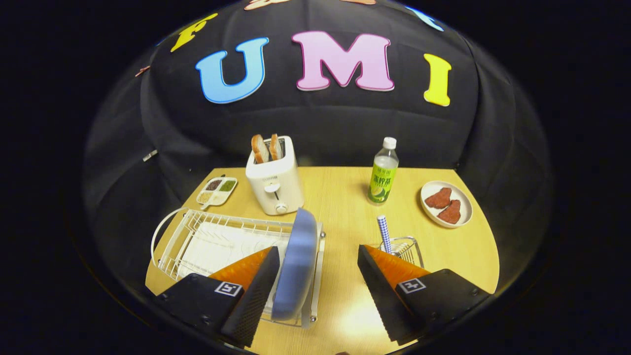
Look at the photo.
Relative to the camera, the point at [222, 114] sits at a depth of 49.2 cm.
In the comparison between the point at [293, 140] and the white dish rack at [196, 241], the closer to the camera is the white dish rack at [196, 241].
The point at [209, 108] lies at roughly 46.7 cm from the camera.
Looking through the camera, the point at [345, 118] is about 52.3 cm away.
Going straight from the point at [345, 118] to the white dish rack at [196, 241] covers 67.1 cm.
The camera sees the point at [294, 117] at a depth of 51.9 cm.
Of the point at [277, 144] and the point at [365, 184], nearest the camera position is the point at [277, 144].
